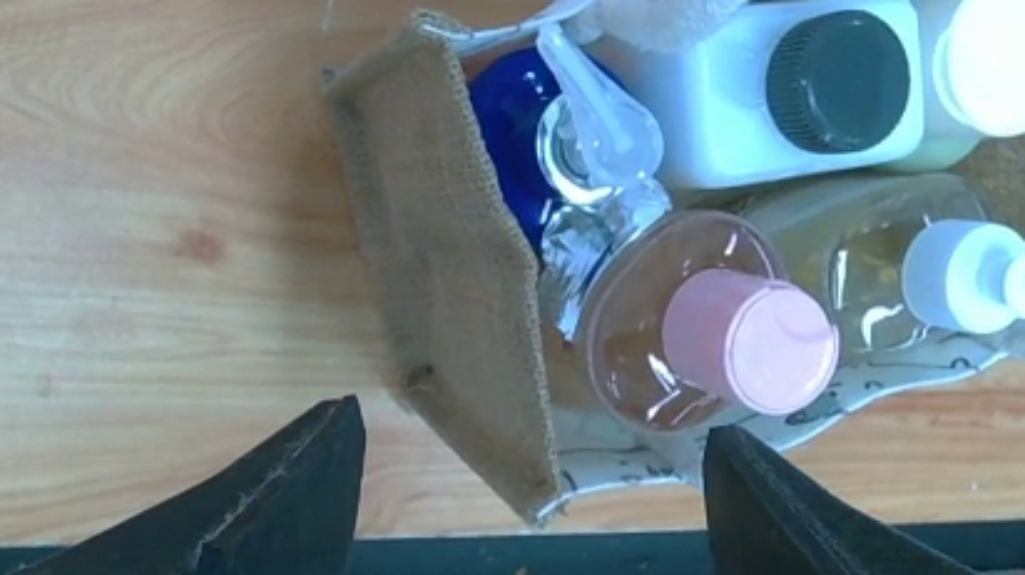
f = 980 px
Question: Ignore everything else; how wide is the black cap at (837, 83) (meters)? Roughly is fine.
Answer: 0.04

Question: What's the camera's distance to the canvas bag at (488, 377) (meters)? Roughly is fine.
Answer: 0.29

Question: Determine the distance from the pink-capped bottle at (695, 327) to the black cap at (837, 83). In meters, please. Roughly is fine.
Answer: 0.07

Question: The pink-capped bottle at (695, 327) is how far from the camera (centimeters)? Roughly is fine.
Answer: 23

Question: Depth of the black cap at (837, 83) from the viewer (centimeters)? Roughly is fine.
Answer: 24

